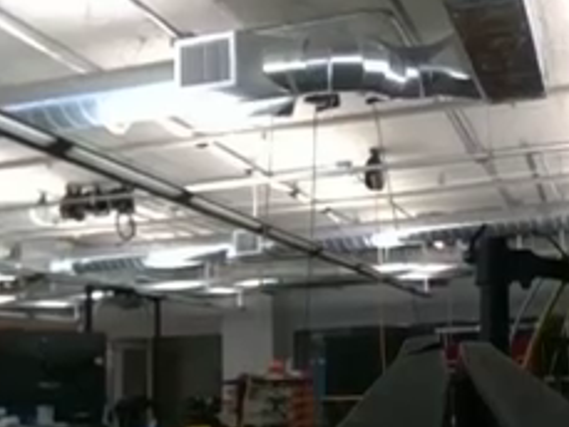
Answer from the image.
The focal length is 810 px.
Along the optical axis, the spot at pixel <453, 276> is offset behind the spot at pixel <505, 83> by 1.54 m.
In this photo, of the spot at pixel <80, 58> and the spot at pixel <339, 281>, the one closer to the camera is the spot at pixel <80, 58>.
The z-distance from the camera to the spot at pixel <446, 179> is 5.17 m.
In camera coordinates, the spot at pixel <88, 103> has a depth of 3.92 m.
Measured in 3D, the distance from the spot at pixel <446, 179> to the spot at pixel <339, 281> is 0.96 m.
